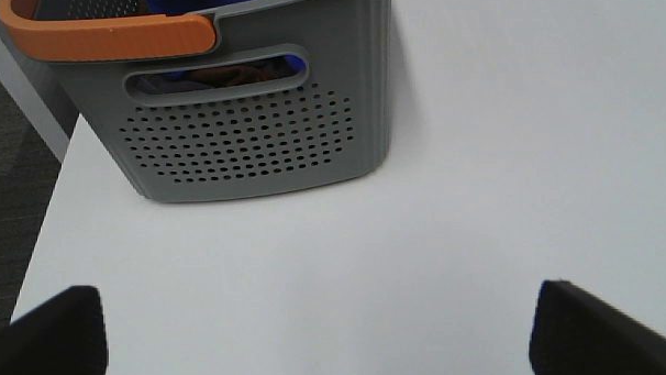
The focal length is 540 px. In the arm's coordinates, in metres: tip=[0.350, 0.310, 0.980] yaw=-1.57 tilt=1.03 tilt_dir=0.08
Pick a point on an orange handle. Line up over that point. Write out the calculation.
Orange handle: at (102, 32)
Spot straight below the gripper: below the image
Offset right in the image ~ -0.133 m
Offset up in the image ~ 0.213 m
Image right, in the arm's axes = (cos(yaw), sin(yaw)) = (cos(-1.57), sin(-1.57)) = (0.001, -1.000)
Image up, in the arm's axes = (-sin(yaw), cos(yaw)) = (1.000, 0.001)
Move = offset right * image right + offset up * image up = -0.133 * (0.001, -1.000) + 0.213 * (1.000, 0.001) = (0.213, 0.133) m
Goal = tip + move = (0.350, 0.310) + (0.213, 0.133) = (0.563, 0.443) m
Length of the move = sqrt(0.213**2 + 0.133**2) = 0.251 m
Lined up before the move (within 0.02 m)? 0.251 >= 0.02, so no
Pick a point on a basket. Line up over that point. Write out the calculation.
Basket: at (245, 138)
Spot straight below the gripper: below the image
Offset right in the image ~ -0.072 m
Offset up in the image ~ 0.222 m
Image right, in the arm's axes = (cos(yaw), sin(yaw)) = (cos(-1.57), sin(-1.57)) = (0.001, -1.000)
Image up, in the arm's axes = (-sin(yaw), cos(yaw)) = (1.000, 0.001)
Move = offset right * image right + offset up * image up = -0.072 * (0.001, -1.000) + 0.222 * (1.000, 0.001) = (0.222, 0.072) m
Goal = tip + move = (0.350, 0.310) + (0.222, 0.072) = (0.572, 0.382) m
Length of the move = sqrt(0.222**2 + 0.072**2) = 0.233 m
Lined up before the move (within 0.02 m)? 0.233 >= 0.02, so no
